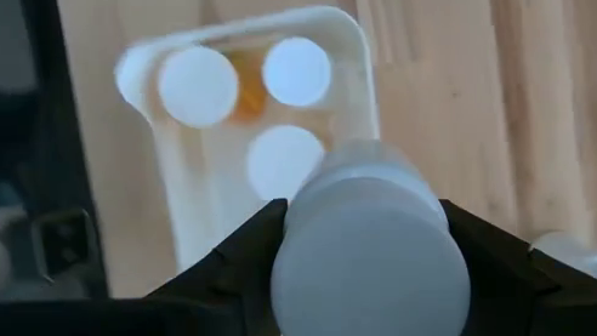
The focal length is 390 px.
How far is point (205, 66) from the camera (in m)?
0.22
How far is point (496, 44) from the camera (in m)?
0.26
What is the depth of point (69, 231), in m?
0.28
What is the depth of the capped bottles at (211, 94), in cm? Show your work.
True size ≈ 4.2 cm
Edge pixels: (211, 49), (211, 125)
Size in the image = 125 - 49 = 76 px
Distance = focal length × true size / size in the image = 390 × 4.2 / 76 = 21.6 cm
